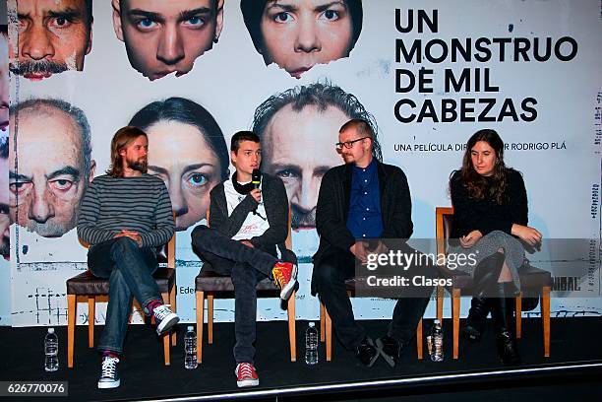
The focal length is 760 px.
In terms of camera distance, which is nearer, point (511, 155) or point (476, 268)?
point (476, 268)

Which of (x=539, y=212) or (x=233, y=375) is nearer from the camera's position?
(x=233, y=375)

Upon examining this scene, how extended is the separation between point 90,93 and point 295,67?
1388mm

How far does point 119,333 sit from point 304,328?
58.7 inches

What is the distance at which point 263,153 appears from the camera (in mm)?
5191

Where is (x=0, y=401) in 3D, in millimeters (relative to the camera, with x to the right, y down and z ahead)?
(-1453, 968, 3676)

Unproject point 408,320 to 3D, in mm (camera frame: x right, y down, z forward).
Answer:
(610, 676, 4301)

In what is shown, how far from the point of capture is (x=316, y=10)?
513 centimetres

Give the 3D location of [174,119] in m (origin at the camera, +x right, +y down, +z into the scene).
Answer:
(-0.85, -0.55, 5.13)

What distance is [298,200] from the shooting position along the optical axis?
523 centimetres

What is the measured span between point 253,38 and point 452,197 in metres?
1.72

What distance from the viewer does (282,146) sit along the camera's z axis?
5188 millimetres

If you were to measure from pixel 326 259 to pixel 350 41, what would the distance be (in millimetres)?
1621

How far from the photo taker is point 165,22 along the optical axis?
16.7 feet

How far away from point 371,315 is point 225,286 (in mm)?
1433

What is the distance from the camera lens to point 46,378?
4031 mm

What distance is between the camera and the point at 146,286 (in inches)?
158

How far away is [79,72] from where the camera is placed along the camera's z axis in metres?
5.06

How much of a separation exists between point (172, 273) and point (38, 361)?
2.96ft

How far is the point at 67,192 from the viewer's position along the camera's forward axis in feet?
16.8
